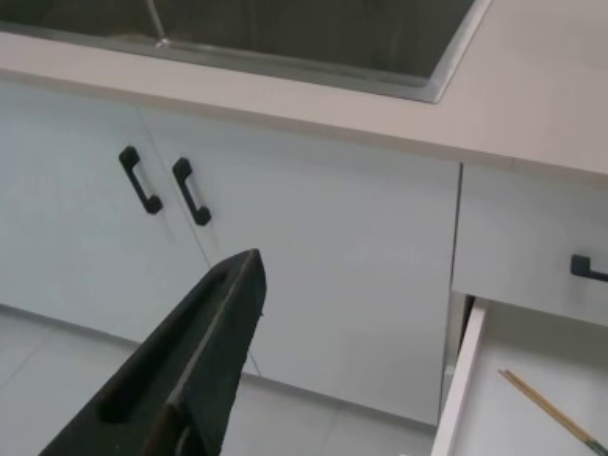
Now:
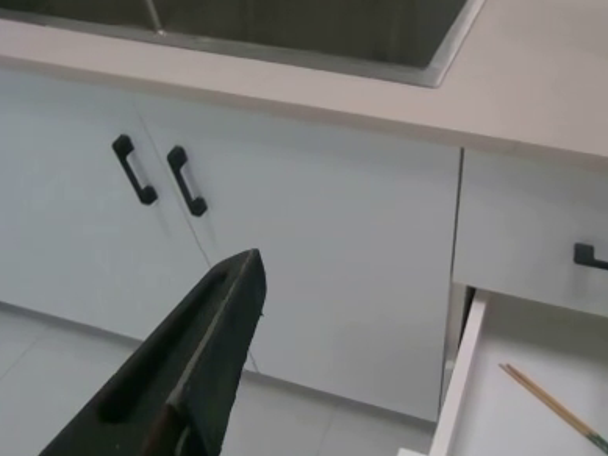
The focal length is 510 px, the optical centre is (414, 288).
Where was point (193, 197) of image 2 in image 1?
[197, 207]
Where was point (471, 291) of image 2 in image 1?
[470, 299]
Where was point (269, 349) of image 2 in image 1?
[271, 353]
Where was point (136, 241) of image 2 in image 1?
[141, 248]
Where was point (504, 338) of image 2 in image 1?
[503, 345]
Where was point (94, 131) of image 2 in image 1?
[98, 142]
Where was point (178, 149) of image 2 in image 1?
[184, 160]
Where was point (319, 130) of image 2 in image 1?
[322, 144]
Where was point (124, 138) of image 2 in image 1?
[130, 149]
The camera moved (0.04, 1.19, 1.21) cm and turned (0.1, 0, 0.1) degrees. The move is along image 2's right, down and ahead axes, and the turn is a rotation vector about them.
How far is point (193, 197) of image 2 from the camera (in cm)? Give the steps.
Same point in image 1: (197, 207)
Lens distortion: small
Corrected for the turn = (197, 207) rotated by (-0.1, 0, -0.1) degrees = (197, 208)
Shift in y = 208 - 197 = 11 px
Pixels from centre = 208 - 288 = -80 px
Depth = (focal length * move down - pixels from centre * move ahead) / shift = (510 * 1.19 - (-80) * 1.21) / 11 = (606.9 - (-96.8)) / 11 = 703.7 / 11 = 64.0 cm
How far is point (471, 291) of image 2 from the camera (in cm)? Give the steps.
Same point in image 1: (470, 299)
Lens distortion: small
Corrected for the turn = (470, 299) rotated by (-0.1, 0, -0.1) degrees = (470, 300)
Shift in y = 300 - 291 = 9 px, too small to triangulate
Estimated depth ≈ 65.8 cm
